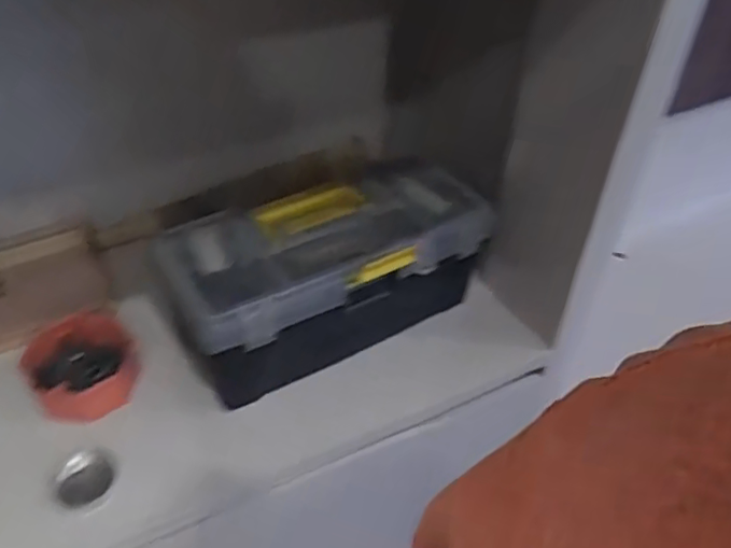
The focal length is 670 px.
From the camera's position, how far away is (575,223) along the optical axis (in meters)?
0.697

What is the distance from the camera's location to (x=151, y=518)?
567 mm

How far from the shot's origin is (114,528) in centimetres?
55.1

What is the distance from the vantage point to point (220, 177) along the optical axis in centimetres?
87.5

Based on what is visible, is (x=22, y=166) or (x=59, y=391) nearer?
(x=59, y=391)

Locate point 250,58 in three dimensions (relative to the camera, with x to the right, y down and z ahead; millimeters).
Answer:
(-142, -266, 816)

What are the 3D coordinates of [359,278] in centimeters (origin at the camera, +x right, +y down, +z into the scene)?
(-0.6, 0.4, 56.9)

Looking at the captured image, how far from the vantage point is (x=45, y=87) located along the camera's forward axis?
2.342ft

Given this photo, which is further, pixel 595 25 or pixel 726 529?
pixel 595 25

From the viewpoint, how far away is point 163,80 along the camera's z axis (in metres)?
0.748

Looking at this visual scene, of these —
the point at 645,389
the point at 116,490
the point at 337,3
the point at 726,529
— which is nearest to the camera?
the point at 726,529

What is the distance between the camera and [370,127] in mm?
915

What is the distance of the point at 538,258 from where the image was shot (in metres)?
0.731

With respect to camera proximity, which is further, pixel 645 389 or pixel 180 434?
pixel 180 434

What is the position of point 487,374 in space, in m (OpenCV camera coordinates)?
(0.120, 0.099, 0.673)

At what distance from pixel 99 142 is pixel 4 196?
127 mm

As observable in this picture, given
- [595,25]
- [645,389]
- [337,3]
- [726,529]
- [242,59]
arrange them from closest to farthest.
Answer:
[726,529] → [645,389] → [595,25] → [337,3] → [242,59]

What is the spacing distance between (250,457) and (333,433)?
0.267 feet

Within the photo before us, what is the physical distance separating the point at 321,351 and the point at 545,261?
0.263 metres

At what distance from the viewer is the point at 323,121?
0.894 metres

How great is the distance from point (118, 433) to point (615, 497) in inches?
20.40

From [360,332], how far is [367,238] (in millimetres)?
97

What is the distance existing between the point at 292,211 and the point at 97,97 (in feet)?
0.951
